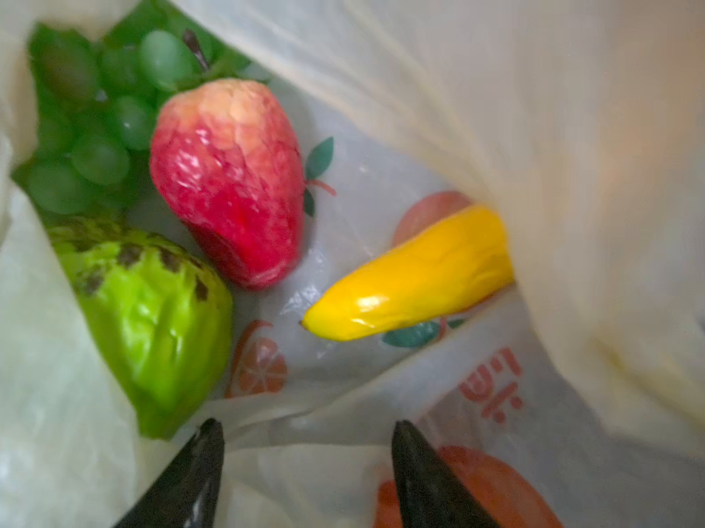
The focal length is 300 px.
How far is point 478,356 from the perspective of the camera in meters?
0.12

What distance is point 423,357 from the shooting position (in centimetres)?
12.2

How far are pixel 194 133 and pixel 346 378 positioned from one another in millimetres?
101

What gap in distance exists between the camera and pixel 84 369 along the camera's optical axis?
0.06m

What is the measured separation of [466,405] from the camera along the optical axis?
120 millimetres

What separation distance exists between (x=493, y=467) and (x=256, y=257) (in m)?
0.11

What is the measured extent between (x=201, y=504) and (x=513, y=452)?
0.11 m

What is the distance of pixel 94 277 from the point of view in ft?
0.21

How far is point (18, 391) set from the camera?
5.4 centimetres

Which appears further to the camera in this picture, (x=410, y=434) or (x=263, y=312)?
(x=263, y=312)

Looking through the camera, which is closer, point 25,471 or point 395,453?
point 25,471

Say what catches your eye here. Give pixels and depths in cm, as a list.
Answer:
- knobbly green fruit (153,320): 6.9 cm
- yellow banana (409,293): 10.5 cm
- red fruit (226,183): 9.2 cm

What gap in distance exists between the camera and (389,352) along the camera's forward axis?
4.80 inches

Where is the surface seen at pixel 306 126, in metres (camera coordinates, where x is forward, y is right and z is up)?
(0.131, -0.022, 0.058)

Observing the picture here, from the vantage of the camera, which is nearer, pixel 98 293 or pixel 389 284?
pixel 98 293

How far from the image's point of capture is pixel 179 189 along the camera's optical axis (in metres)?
0.09

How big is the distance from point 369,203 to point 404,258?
1.29 inches

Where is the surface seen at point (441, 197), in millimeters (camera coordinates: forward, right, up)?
(128, 35, 25)
